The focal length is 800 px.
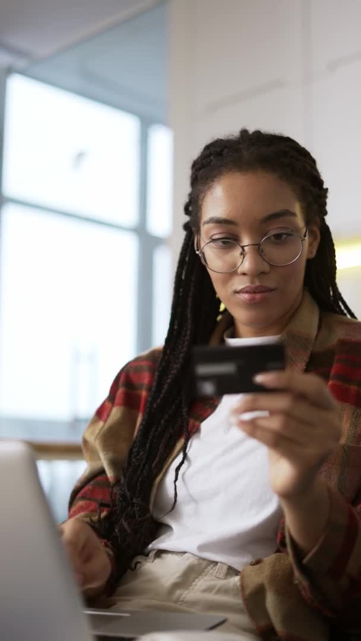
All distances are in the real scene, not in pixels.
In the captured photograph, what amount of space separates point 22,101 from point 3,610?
417cm

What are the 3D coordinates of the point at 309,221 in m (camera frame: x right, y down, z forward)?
(0.20, -0.15, 1.22)

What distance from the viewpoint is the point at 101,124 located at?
15.1 ft

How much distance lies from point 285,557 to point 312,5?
231 cm

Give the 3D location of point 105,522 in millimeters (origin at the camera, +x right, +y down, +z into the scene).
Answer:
(-114, 306, 1204)

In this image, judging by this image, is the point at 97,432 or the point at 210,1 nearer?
the point at 97,432

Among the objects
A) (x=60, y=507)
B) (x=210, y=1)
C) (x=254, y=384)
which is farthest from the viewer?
(x=60, y=507)

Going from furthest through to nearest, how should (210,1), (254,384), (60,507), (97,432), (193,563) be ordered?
(60,507) → (210,1) → (97,432) → (193,563) → (254,384)

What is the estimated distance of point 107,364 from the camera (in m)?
4.44

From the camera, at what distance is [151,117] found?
475 centimetres

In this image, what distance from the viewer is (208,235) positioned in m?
1.20

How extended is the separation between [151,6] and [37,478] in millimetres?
3416

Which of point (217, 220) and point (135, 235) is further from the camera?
point (135, 235)

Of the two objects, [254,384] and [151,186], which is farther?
[151,186]

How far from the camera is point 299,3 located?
2.82m

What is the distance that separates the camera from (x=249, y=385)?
69 cm

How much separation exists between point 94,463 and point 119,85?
3.54 metres

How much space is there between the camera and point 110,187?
465 centimetres

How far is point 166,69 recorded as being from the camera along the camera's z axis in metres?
4.25

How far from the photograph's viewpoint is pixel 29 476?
603 mm

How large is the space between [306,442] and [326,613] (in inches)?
10.4

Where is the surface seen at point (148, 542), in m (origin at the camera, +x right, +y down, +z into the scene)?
(-0.05, 0.32, 1.16)

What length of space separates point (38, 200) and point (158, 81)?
3.05 feet
